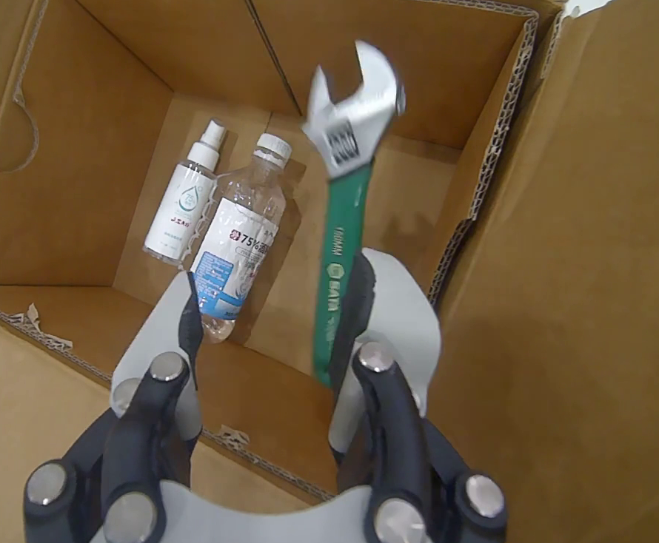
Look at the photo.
Not the pixel distance, the real one: how far is pixel (264,421) from pixel (266,24)? Tell me briefly. Answer: Around 23.8 centimetres.
Which is the more faraway one, pixel (121,260) or pixel (552,487)? Tell me briefly. Answer: That's pixel (121,260).
Tell me the distance from the viewpoint to pixel (5,27). Tell me briefly. Answer: About 19.0 centimetres from the camera.
Check the photo: how much farther is pixel (266,24) than pixel (390,343)? Tell me briefly. Answer: That's about 11.6 centimetres.
Any idea how far pixel (390,343) is from pixel (552,487)? Tell me briefly. Answer: approx 6.1 centimetres
Not the pixel distance, the real one: how far is pixel (5,27) from pixel (29,368)? Tell me briefly. Answer: Around 22.0 centimetres.
What's the range from the camera to pixel (264,421)? Tell me briefly. Answer: About 20.6 centimetres from the camera.
Depth to pixel (29,368), please. Tell me briefly. Answer: Roughly 18.0 centimetres from the viewpoint.
